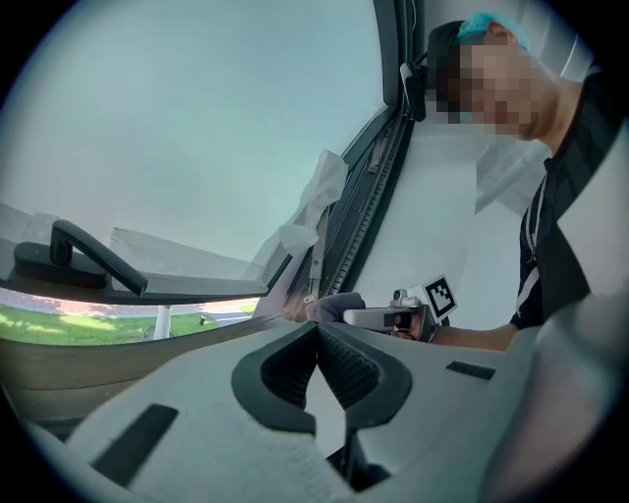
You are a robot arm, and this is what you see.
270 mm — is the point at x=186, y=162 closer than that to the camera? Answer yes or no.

Yes.

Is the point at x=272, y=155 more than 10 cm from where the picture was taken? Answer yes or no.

Yes.

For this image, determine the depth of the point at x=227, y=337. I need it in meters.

0.203 m.

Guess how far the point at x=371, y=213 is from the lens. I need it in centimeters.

35.2 cm.

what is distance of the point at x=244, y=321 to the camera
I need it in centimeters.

27.7 cm.

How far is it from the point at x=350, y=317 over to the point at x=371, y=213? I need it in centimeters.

25.7 cm.

